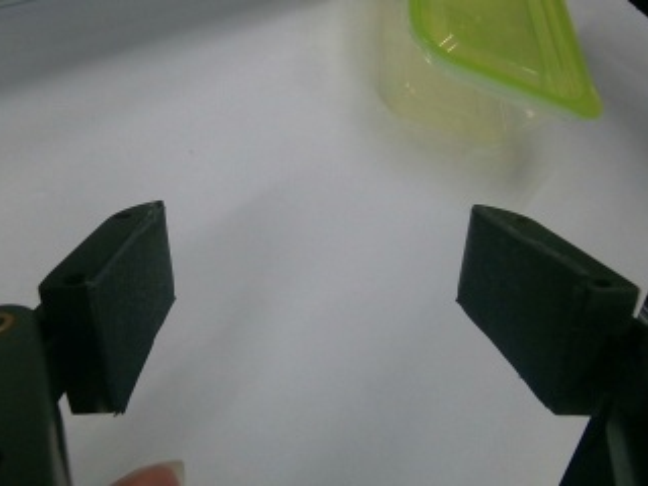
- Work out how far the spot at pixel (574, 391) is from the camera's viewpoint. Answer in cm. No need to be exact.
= 8
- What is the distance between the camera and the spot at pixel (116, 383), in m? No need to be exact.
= 0.07
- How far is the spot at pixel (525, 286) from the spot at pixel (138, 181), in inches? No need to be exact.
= 6
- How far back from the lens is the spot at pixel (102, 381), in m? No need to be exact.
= 0.07
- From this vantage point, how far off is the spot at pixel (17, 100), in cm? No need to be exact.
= 16
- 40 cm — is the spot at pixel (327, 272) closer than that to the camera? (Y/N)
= Y
